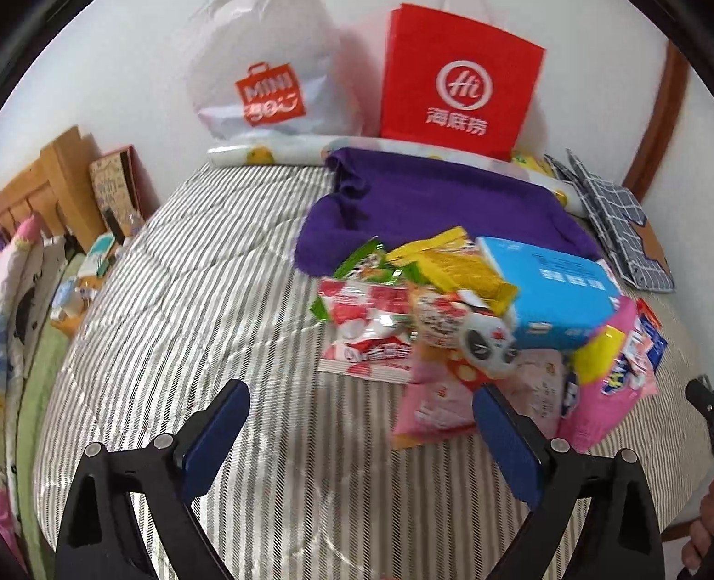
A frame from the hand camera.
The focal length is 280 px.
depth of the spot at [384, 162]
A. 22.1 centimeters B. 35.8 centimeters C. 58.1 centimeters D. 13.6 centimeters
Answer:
B
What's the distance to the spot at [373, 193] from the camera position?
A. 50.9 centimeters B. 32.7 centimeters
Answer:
B
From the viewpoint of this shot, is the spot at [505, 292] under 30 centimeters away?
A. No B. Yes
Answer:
B
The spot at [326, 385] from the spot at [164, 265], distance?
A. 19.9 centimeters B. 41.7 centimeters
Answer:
A
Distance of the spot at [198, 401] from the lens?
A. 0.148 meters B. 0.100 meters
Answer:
A
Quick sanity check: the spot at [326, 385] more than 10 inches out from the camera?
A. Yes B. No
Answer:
B
